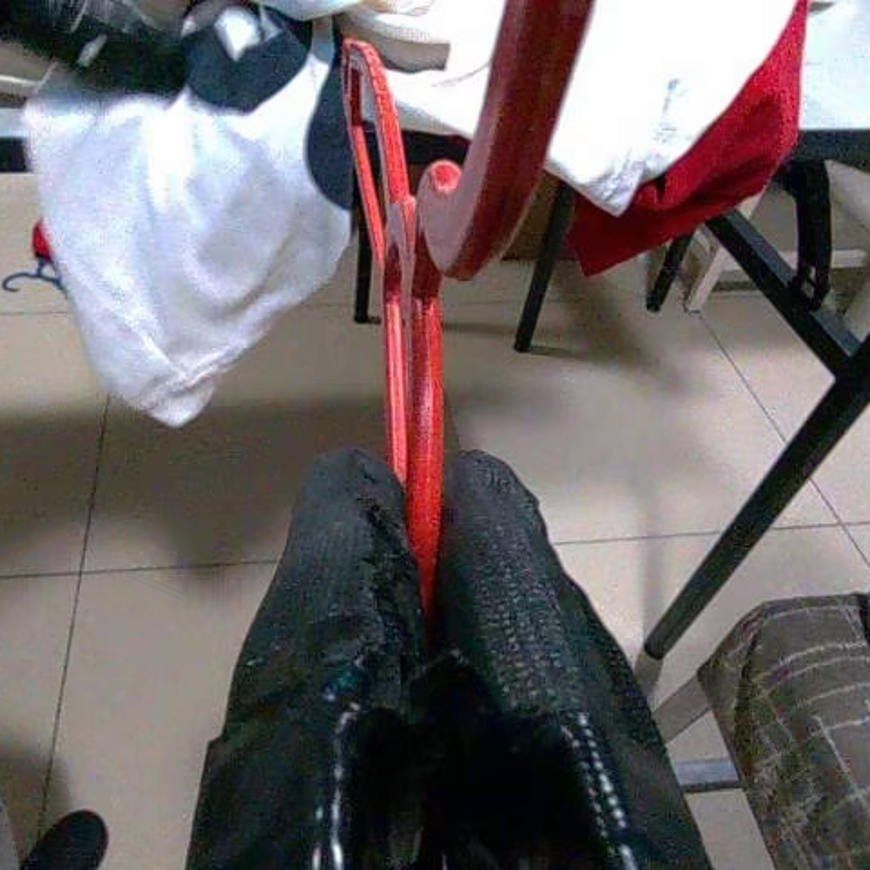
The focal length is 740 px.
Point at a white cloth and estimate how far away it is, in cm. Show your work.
Pixel: (189, 218)
Endpoints: (63, 271), (333, 201)
Span in the image = sqrt((333 - 63)^2 + (271 - 201)^2) = 279 px
True span ≈ 12.7 cm
Depth = focal length * true span / span in the image = 740 * 12.7 / 279 = 33.7 cm
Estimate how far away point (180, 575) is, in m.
1.021
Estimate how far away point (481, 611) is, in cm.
6.4
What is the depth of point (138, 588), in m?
1.006
